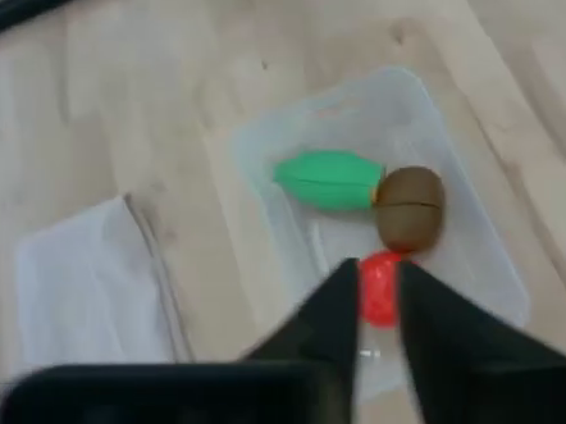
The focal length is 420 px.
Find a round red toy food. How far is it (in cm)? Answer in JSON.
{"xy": [380, 264], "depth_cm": 29.9}
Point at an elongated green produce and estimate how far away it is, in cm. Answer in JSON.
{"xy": [332, 178], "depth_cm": 30.4}
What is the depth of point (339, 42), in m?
0.388
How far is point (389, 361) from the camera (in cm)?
31.0
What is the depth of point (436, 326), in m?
0.073
